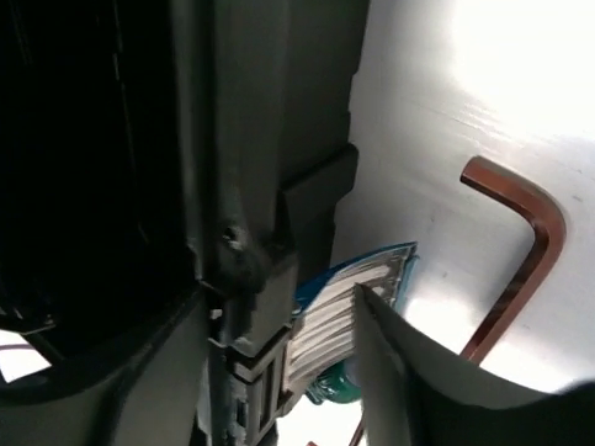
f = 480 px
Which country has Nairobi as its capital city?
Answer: Nairobi is the capital city of Kenya.
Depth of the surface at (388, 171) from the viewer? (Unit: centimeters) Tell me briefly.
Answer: 21.9 cm.
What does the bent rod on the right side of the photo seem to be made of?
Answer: It seems to be made of metal.
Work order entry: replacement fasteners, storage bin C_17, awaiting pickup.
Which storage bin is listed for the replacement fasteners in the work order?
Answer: The replacement fasteners are listed in storage bin C_17.
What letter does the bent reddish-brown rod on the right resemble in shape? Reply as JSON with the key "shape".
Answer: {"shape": "L"}
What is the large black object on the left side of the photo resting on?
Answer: It is resting on a pale, slightly shiny surface.
